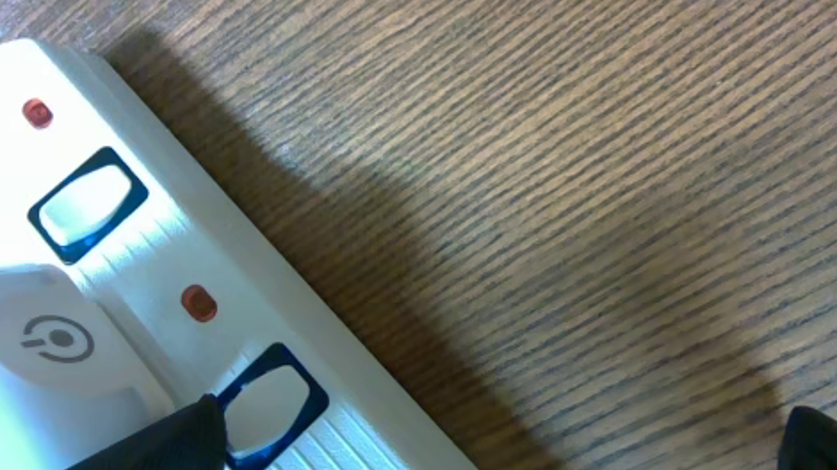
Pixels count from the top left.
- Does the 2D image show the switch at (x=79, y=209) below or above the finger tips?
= above
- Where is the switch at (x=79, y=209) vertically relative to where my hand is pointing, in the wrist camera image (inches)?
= up by 1.0
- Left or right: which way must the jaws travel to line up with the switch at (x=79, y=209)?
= left
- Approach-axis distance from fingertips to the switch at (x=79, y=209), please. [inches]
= 1.2
